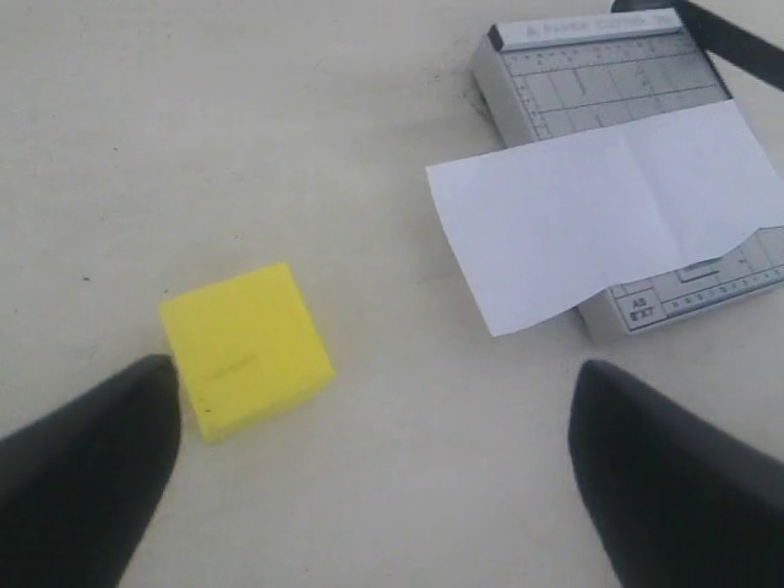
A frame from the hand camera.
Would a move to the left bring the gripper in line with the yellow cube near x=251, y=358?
Yep.

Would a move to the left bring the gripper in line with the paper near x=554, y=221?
Nope.

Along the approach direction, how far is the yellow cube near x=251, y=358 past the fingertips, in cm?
Approx. 12.8 cm.

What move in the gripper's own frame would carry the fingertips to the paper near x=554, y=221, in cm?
10.8 cm right; 3.1 cm down; 24.5 cm forward.

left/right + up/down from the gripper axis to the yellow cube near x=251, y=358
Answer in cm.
5.6 cm left; 6.0 cm down.

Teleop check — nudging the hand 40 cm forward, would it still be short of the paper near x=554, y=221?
Nope.

